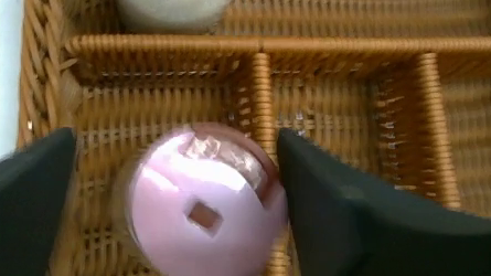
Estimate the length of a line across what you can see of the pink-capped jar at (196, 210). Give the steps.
True span ≈ 4.9 cm
Opposite edges: (165, 274), (237, 130)
Span in pixels = √((237 − 165)² + (274 − 130)²) = 161 px
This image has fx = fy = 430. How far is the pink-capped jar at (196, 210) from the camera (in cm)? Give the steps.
Depth = focal length × true span / span in pixels = 430 × 4.9 / 161 = 13.1 cm
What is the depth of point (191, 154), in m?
0.130
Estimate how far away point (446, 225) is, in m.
0.061
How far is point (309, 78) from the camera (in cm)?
24.6
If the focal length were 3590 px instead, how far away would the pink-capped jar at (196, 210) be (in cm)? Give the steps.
Depth = focal length × true span / span in pixels = 3590 × 4.9 / 161 = 109.3 cm
